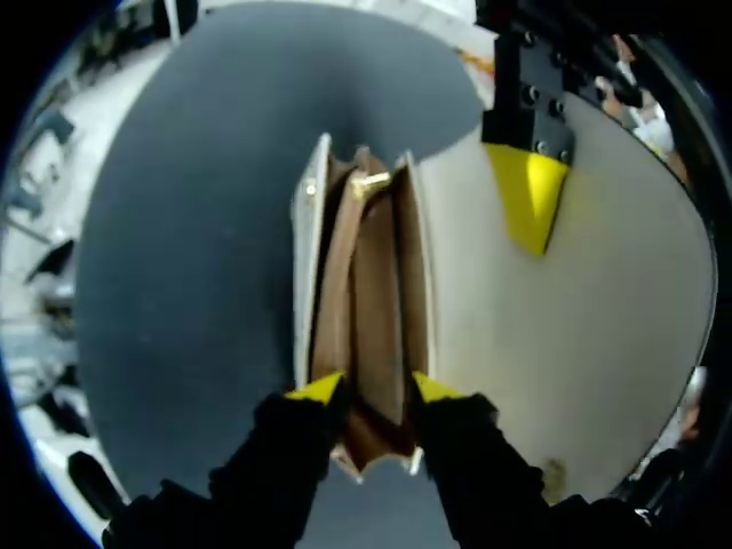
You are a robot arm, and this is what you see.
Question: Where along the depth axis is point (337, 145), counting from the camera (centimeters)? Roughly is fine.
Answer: 25 cm.

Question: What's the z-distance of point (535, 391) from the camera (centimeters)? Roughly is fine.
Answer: 8 cm.

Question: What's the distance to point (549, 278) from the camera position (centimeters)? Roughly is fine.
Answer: 8 cm.

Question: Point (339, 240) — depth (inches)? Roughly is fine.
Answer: 4 in.

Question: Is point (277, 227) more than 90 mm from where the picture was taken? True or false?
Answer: True.

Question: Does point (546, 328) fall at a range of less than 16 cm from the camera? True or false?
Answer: True.

